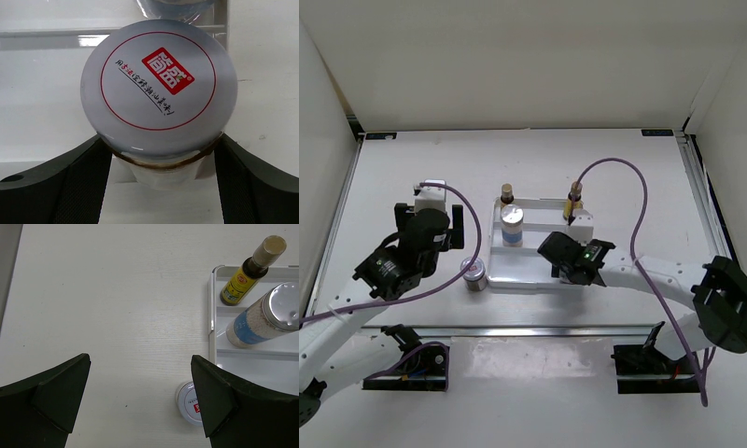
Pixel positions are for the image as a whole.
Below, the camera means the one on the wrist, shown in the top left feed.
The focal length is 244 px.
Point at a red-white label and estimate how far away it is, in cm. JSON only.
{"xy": [169, 71], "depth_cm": 10.3}
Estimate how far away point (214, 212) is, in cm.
21.9
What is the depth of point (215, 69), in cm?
10.4
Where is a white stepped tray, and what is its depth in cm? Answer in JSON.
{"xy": [31, 87], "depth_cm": 18.6}
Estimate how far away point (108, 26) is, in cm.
17.9
